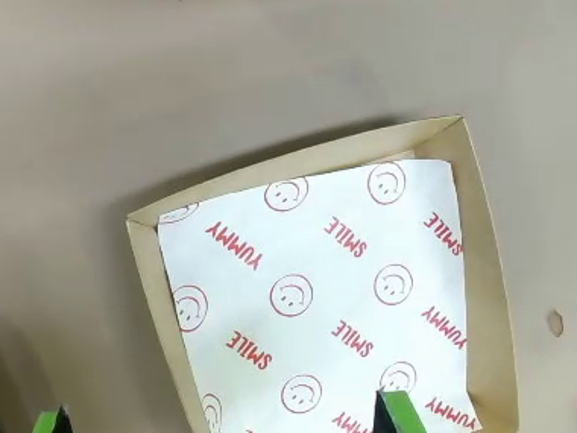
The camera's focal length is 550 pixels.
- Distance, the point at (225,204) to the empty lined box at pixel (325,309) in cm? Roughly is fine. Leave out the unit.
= 6
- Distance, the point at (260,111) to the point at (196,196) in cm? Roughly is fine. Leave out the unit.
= 5
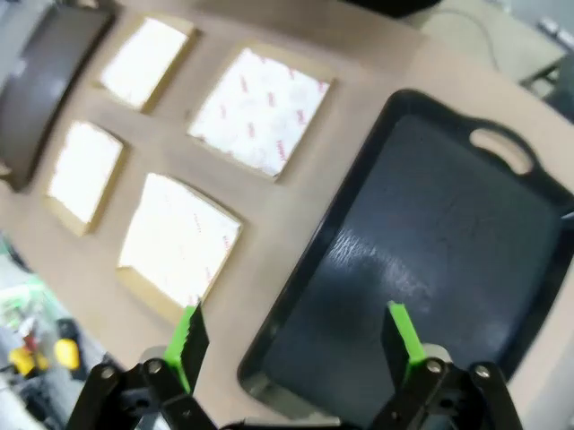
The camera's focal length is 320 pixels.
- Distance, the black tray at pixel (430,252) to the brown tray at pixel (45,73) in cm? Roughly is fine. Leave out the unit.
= 73
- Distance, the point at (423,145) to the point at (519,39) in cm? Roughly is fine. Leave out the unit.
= 146
